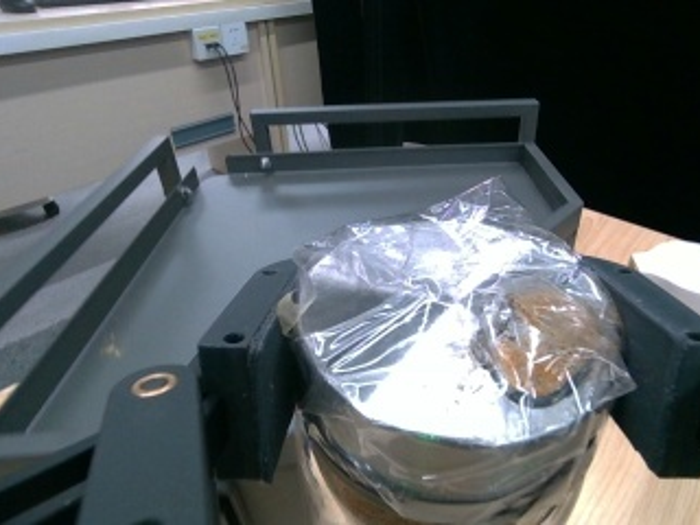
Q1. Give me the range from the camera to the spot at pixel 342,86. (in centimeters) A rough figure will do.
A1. 151cm

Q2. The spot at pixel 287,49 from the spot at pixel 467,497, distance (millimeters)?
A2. 1659mm

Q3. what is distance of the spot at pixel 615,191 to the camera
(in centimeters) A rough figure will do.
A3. 98cm

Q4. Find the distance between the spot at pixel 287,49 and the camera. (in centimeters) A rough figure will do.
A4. 154cm

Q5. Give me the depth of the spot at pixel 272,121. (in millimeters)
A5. 400mm

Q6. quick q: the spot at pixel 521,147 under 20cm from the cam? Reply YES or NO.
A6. NO

